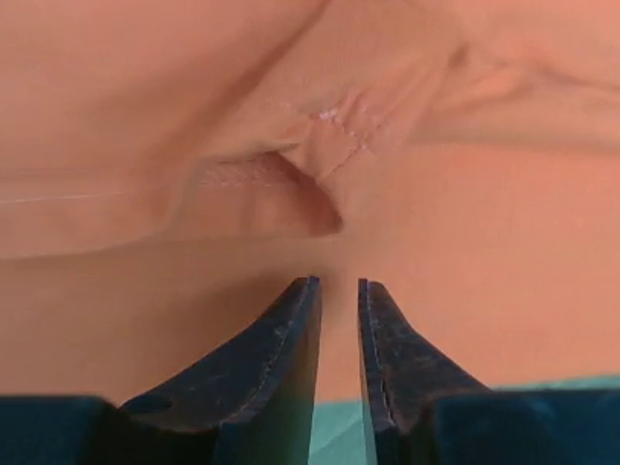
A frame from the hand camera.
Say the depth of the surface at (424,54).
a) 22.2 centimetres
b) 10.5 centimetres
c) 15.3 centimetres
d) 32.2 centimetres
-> c
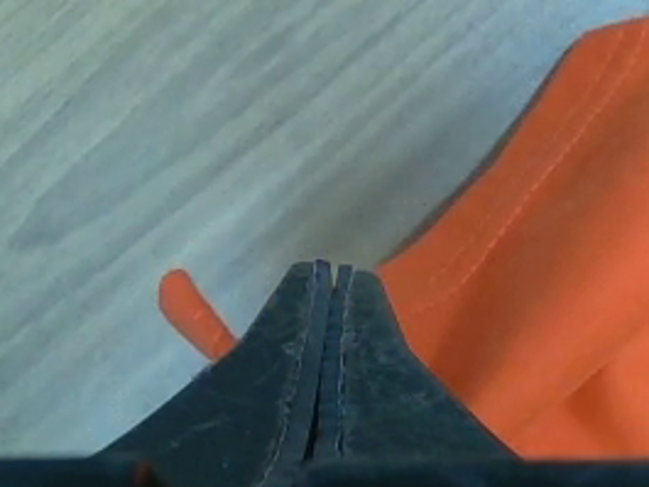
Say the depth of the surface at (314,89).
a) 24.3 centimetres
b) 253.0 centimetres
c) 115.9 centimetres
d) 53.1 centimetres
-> a
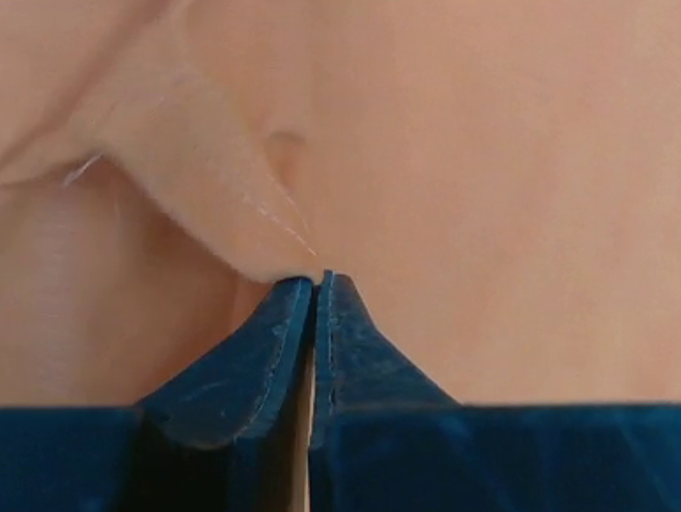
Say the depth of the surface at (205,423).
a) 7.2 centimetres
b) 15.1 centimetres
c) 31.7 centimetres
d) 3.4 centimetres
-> a
